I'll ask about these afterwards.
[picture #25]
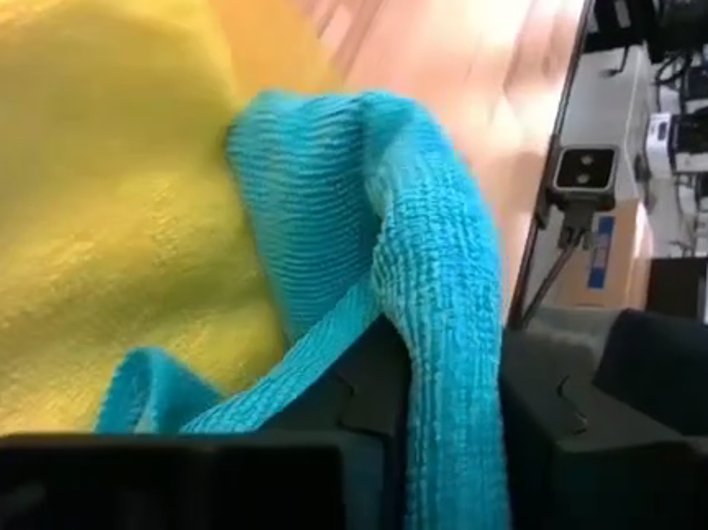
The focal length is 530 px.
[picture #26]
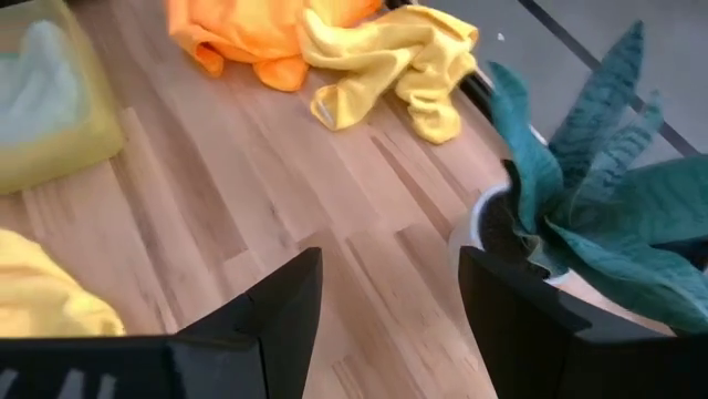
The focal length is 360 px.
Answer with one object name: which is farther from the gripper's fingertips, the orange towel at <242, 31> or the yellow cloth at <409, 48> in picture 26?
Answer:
orange towel
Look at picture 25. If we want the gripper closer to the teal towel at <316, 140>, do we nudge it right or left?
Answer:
left
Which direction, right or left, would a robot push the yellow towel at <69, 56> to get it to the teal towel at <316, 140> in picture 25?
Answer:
right
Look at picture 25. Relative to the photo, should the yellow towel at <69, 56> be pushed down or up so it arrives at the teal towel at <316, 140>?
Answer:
down
